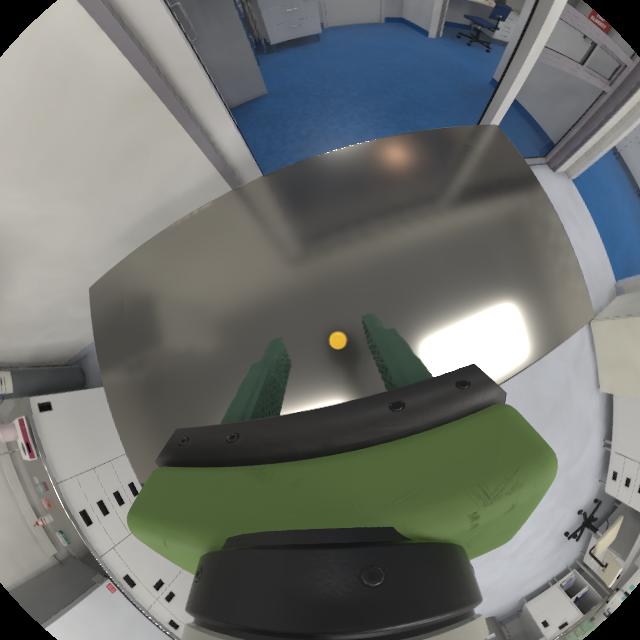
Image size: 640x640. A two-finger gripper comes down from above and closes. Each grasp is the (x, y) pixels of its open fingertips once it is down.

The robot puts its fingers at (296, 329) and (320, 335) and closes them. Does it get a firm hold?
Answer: No

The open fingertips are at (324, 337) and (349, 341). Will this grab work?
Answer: Yes

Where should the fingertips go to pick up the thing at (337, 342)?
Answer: [[337, 325], [337, 353]]

